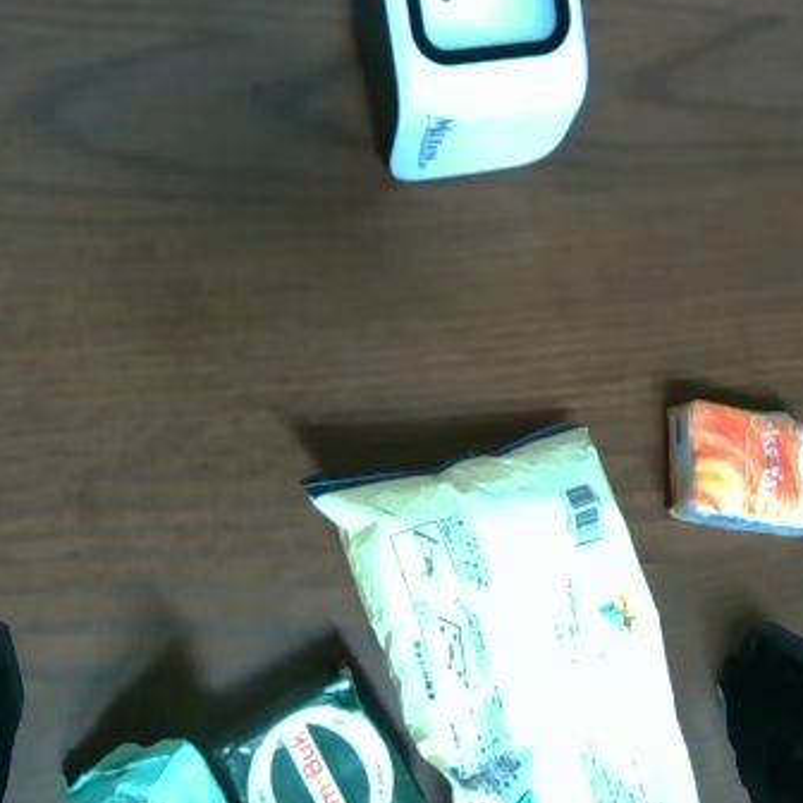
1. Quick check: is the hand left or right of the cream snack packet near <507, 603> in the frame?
Left.
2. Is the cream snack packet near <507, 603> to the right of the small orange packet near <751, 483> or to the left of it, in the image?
Left.
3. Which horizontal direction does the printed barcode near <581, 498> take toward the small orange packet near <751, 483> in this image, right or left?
Right.
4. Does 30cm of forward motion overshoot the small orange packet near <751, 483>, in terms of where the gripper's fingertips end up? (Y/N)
Y.
